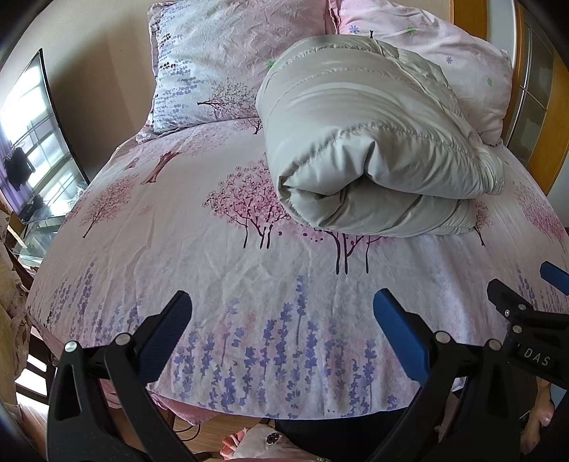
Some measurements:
Operator: distance camera the point at (317, 172)
In m, please. Reply in plain English.
Robot: Looks like 0.127 meters.
Operator: What is the direct line distance between the point at (263, 179) and the point at (336, 73) (m)? Reply in plain English.
Robot: Just about 0.164 meters.
Operator: The point at (264, 262) or the point at (217, 105), farther from camera? Reply in plain English.
Robot: It's the point at (217, 105).
Operator: I'd like to know which is nearer the camera: the point at (336, 73) or the point at (192, 54). Reply in plain English.
Robot: The point at (336, 73), it seems.
Operator: Depth estimate for the point at (454, 211), please. In m, please. Reply in plain English.
Robot: Roughly 0.176 meters from the viewpoint.
Operator: Estimate depth: the point at (263, 179). In m, please. Reply in plain English.
Robot: It's about 0.276 meters away.
